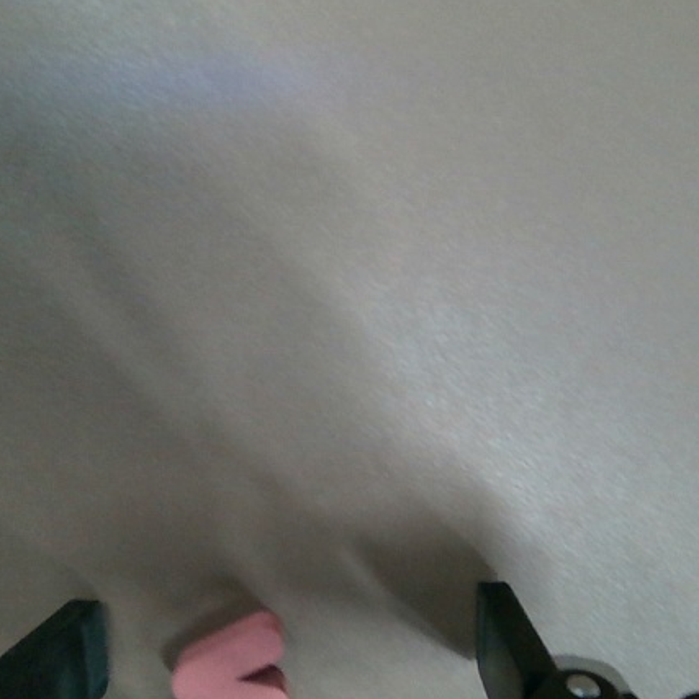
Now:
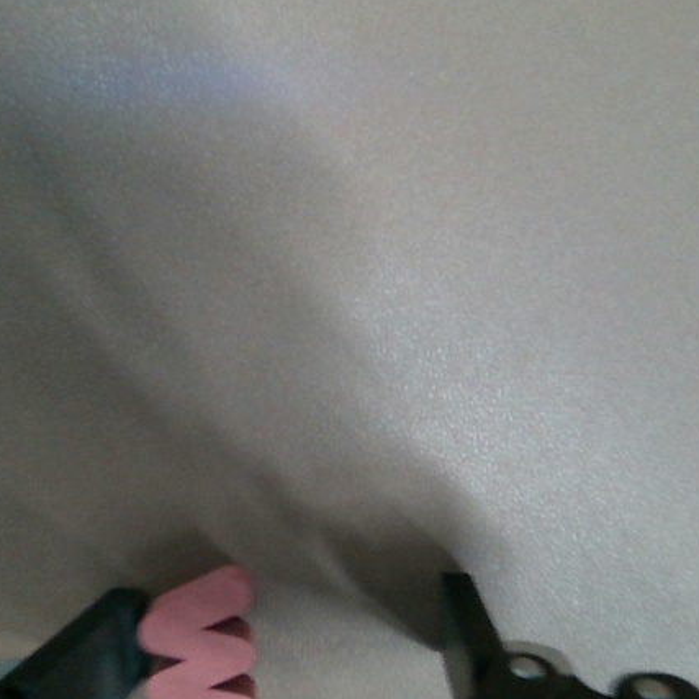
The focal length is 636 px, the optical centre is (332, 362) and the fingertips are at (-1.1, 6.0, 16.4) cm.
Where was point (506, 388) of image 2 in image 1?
[531, 393]
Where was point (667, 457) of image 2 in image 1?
[698, 462]
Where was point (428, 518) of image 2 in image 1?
[460, 524]
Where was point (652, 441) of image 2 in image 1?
[682, 445]
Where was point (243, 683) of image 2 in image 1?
out of view
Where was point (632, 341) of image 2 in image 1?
[658, 346]
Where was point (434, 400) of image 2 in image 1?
[457, 406]
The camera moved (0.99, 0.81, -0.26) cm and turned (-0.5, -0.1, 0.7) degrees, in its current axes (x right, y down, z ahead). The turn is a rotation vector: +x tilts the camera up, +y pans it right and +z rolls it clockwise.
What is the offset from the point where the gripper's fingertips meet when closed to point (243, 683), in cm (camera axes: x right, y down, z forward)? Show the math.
Match in image 1: out of view, so can't triangulate
Depth by eye ≈ 14.6 cm
Right of the camera = (x - centre x) * depth / focal length = (243 - 332) * 14.6 / 636 = -2.0 cm
Down from the camera = (y - centre y) * depth / focal length = (683 - 362) * 14.6 / 636 = 7.4 cm
Offset = (right, down, depth) - fingertips = (-2.0, 7.4, 14.6) - (-1.1, 6.0, 16.4) = (-0.9, 1.4, -1.8) cm
Would the fingertips close on that exact spot? maybe
